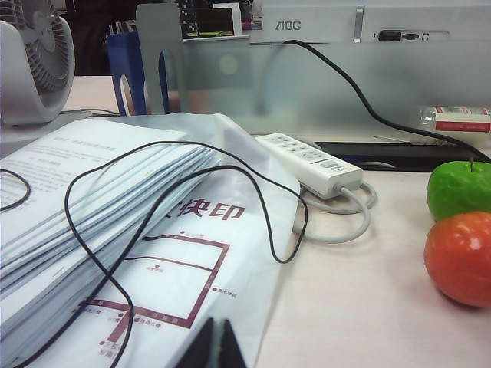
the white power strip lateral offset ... 0.095 m right
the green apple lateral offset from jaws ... 0.219 m right
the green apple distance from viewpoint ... 0.358 m
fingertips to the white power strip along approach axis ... 0.323 m
